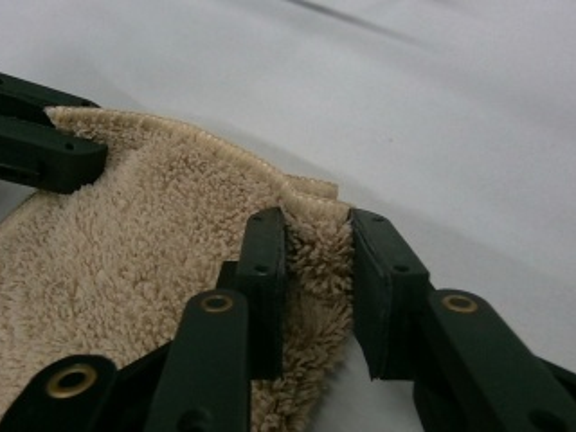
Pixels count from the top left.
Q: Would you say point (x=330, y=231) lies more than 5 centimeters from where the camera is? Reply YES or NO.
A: YES
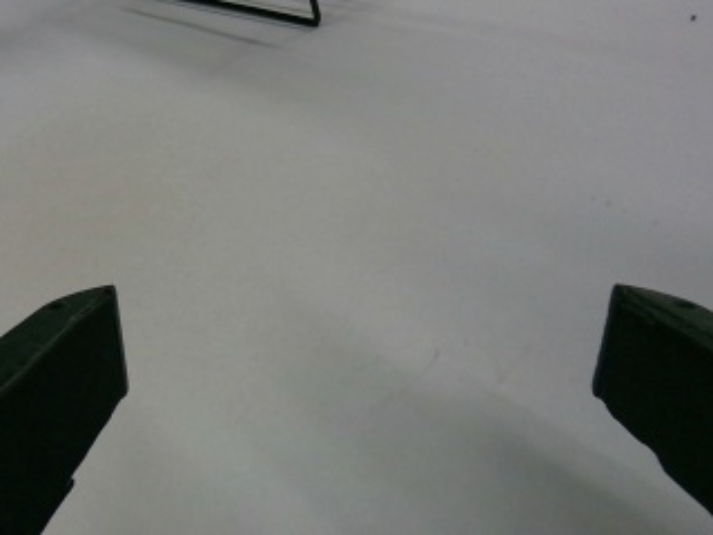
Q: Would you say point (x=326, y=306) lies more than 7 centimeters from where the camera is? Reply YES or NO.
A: YES
